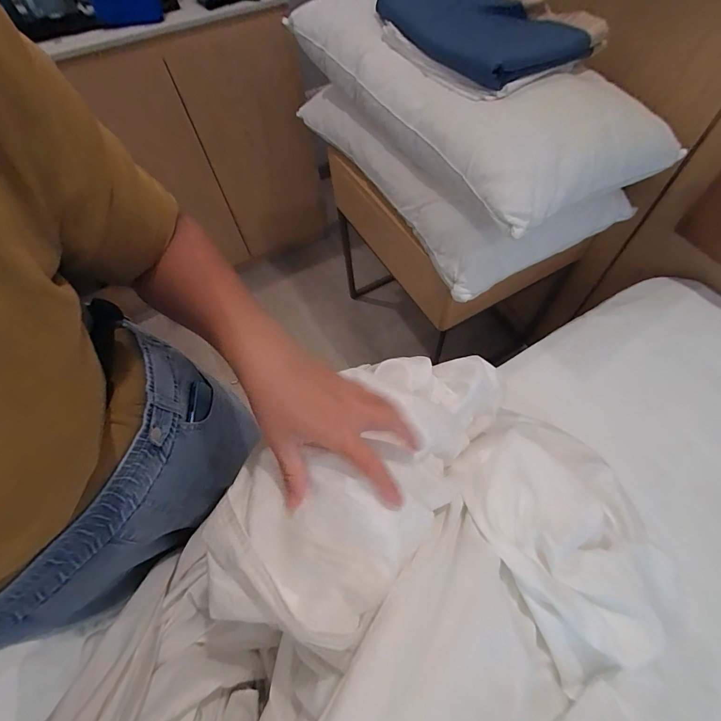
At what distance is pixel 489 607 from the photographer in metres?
0.33

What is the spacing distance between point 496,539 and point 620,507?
20.9 cm

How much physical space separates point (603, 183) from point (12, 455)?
2.370ft

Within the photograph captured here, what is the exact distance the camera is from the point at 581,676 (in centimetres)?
40.1

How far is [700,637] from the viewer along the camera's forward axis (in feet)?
1.58

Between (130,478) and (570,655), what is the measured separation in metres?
0.46

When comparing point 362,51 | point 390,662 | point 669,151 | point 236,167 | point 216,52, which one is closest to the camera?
point 390,662

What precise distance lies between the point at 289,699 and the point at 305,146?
1.25 m

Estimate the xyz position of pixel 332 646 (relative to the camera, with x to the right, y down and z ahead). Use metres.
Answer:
(-0.018, 0.195, 0.266)

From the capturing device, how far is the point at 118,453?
31.5 cm

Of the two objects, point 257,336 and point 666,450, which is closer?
point 257,336

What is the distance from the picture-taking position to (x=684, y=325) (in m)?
0.64

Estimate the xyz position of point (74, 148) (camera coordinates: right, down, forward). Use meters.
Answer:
(-0.143, -0.107, 0.189)

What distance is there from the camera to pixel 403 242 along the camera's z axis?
809 millimetres

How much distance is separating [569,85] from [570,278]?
0.48m

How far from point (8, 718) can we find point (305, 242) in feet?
4.89

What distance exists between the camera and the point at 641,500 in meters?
0.56

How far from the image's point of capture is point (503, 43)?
1.721 ft

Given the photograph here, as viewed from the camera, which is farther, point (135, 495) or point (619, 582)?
point (619, 582)

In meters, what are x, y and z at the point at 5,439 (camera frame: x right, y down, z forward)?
(-0.169, 0.037, 0.187)

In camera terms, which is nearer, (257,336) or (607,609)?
(257,336)

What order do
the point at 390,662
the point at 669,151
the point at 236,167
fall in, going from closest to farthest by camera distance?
the point at 390,662
the point at 669,151
the point at 236,167

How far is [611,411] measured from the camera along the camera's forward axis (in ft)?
1.96
